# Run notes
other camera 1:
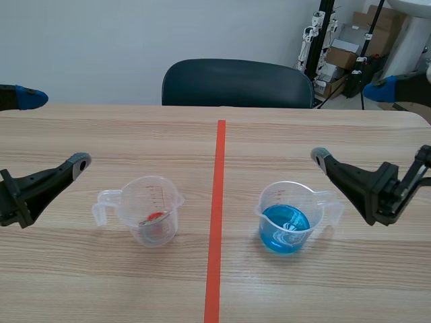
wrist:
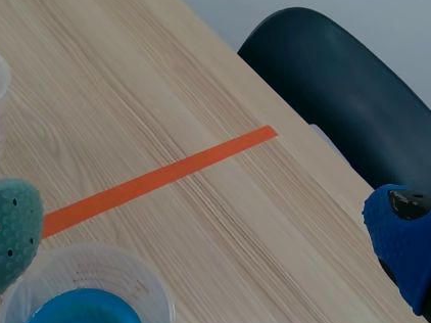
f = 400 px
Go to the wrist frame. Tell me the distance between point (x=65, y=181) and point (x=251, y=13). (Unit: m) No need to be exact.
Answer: 0.91m
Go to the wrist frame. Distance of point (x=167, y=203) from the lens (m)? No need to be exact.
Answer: 0.40m
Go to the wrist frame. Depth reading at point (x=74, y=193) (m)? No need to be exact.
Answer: 0.37m
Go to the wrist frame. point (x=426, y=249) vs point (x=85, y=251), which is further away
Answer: Point (x=85, y=251)
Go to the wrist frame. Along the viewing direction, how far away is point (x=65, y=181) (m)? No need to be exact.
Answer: 0.38m
